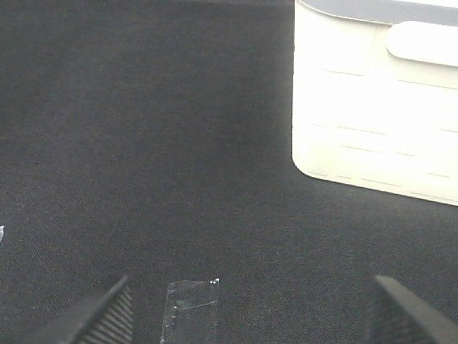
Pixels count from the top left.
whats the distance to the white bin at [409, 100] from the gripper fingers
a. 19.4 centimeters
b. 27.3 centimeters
b.
